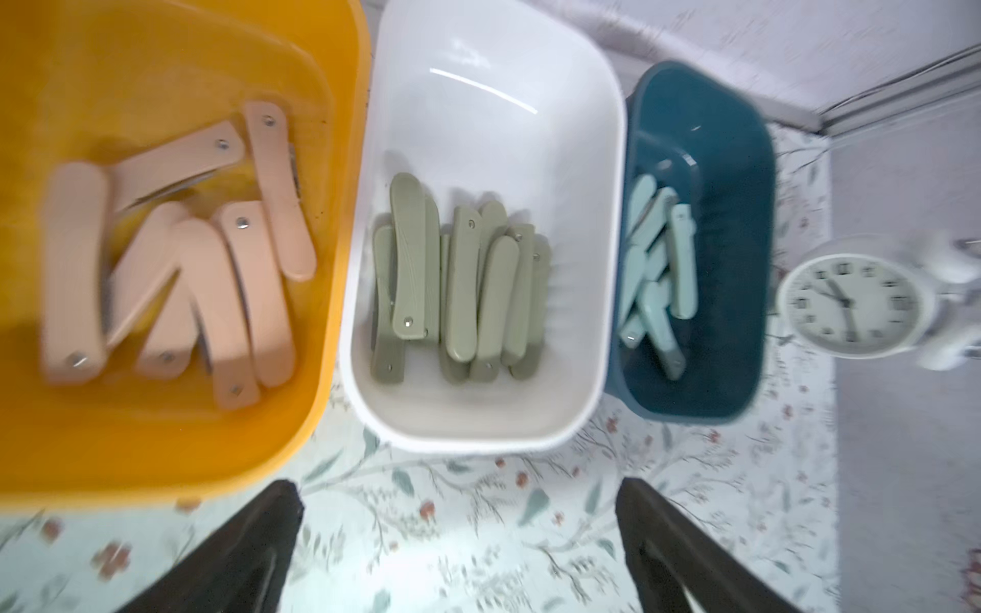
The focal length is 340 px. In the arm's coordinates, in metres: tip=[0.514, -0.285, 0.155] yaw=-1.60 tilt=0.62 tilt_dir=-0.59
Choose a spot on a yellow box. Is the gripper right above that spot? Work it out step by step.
Yellow box: pixel (159, 466)
Spot straight below the gripper: (394, 398)
Gap right in the image ≈ -0.105 m
Gap up in the image ≈ -0.012 m
Image right, in the arm's axes = (cos(yaw), sin(yaw)) = (cos(-1.60), sin(-1.60)) = (-0.029, -1.000)
Image up, in the arm's axes = (-sin(yaw), cos(yaw)) = (1.000, -0.029)
Move = gap right * image right + gap up * image up = -0.105 * (-0.029, -1.000) + (-0.012) * (1.000, -0.029) = (-0.009, 0.105) m
New position = tip + move = (0.514, -0.285) + (-0.009, 0.105) = (0.505, -0.180) m
Length of the move = sqrt((-0.009)^2 + 0.105^2) = 0.105 m
Lined up (within 0.02 m)? 0.105 >= 0.02, so no
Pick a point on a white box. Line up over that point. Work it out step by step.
White box: pixel (494, 105)
Spot straight below the gripper: (394, 398)
Gap right in the image ≈ 0.068 m
Gap up in the image ≈ 0.189 m
Image right, in the arm's axes = (cos(yaw), sin(yaw)) = (cos(-1.60), sin(-1.60)) = (-0.029, -1.000)
Image up, in the arm's axes = (-sin(yaw), cos(yaw)) = (1.000, -0.029)
Move = gap right * image right + gap up * image up = 0.068 * (-0.029, -1.000) + 0.189 * (1.000, -0.029) = (0.187, -0.073) m
New position = tip + move = (0.514, -0.285) + (0.187, -0.073) = (0.701, -0.358) m
Length of the move = sqrt(0.187^2 + (-0.073)^2) = 0.201 m
Lined up already (within 0.02 m)? 0.201 >= 0.02, so no
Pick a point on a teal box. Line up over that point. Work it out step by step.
Teal box: pixel (706, 371)
Spot straight below the gripper: (394, 398)
Gap right in the image ≈ 0.278 m
Gap up in the image ≈ 0.002 m
Image right, in the arm's axes = (cos(yaw), sin(yaw)) = (cos(-1.60), sin(-1.60)) = (-0.029, -1.000)
Image up, in the arm's axes = (-sin(yaw), cos(yaw)) = (1.000, -0.029)
Move = gap right * image right + gap up * image up = 0.278 * (-0.029, -1.000) + 0.002 * (1.000, -0.029) = (-0.006, -0.278) m
New position = tip + move = (0.514, -0.285) + (-0.006, -0.278) = (0.508, -0.563) m
Length of the move = sqrt((-0.006)^2 + (-0.278)^2) = 0.278 m
Lined up already (within 0.02 m)? 0.278 >= 0.02, so no
